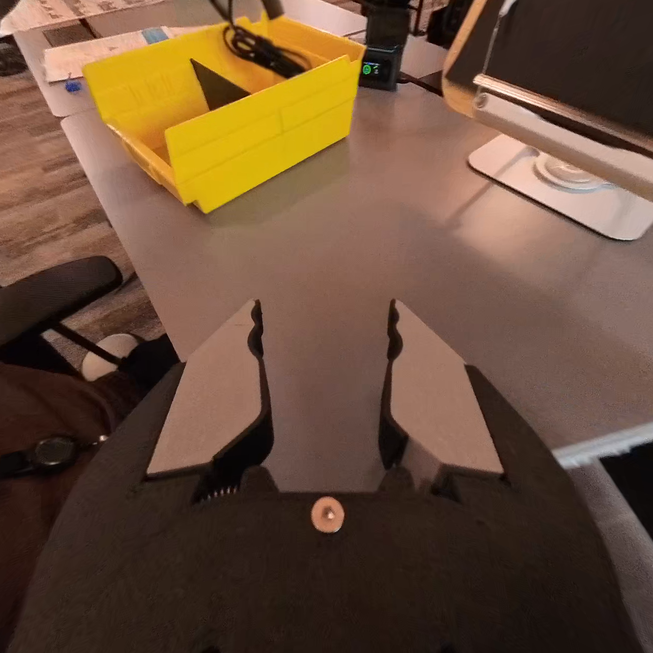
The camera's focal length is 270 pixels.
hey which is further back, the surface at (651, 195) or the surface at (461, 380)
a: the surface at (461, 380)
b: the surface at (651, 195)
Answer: b: the surface at (651, 195)
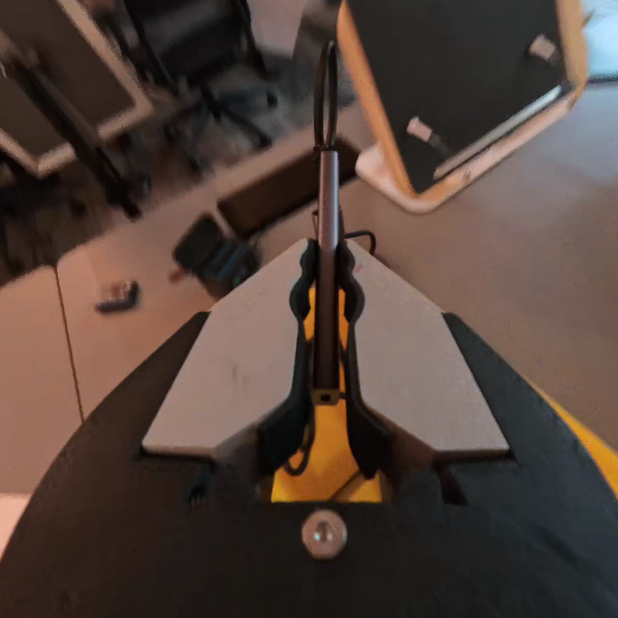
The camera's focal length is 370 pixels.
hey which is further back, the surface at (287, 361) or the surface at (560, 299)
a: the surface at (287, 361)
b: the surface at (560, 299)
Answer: b: the surface at (560, 299)
